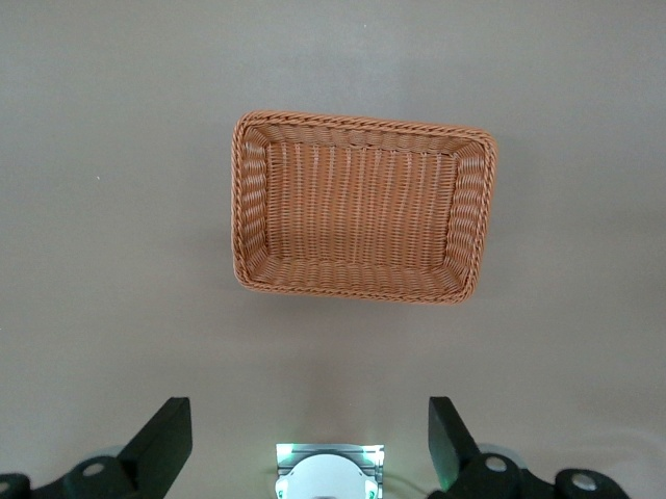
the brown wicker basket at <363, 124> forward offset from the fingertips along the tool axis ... 0.362 m
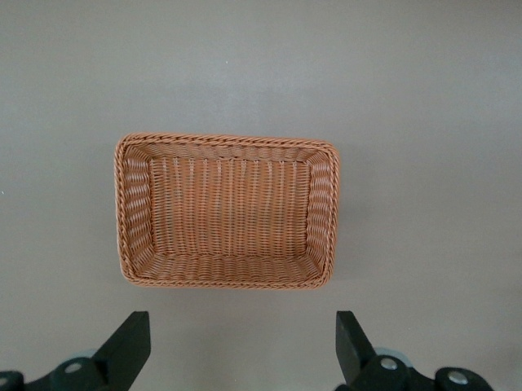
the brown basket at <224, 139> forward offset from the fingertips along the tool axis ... 0.323 m
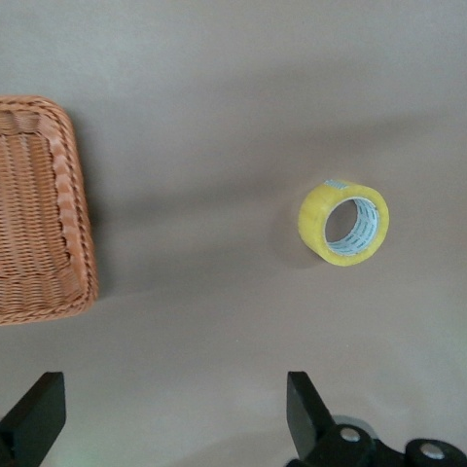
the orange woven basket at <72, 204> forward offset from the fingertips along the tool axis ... 0.248 m
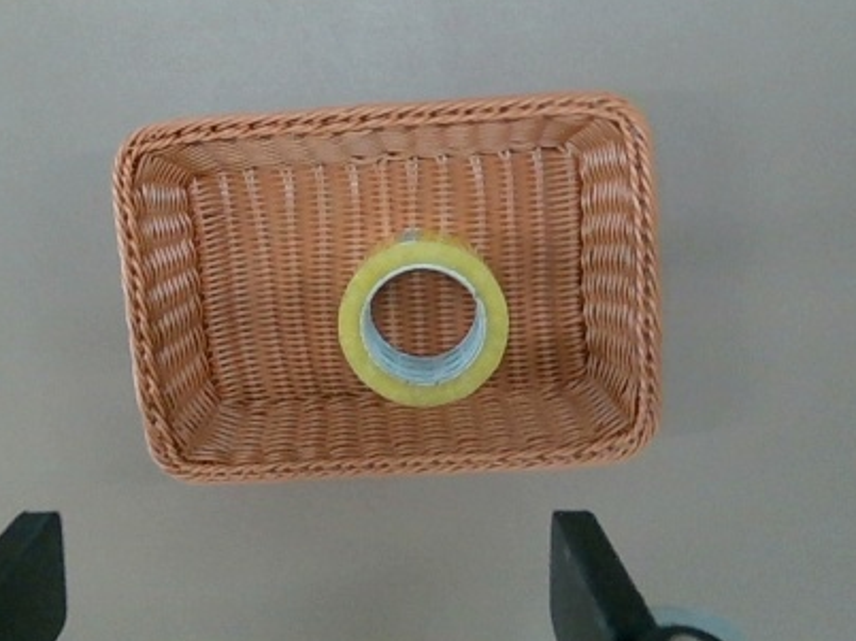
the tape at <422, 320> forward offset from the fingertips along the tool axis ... 0.427 m
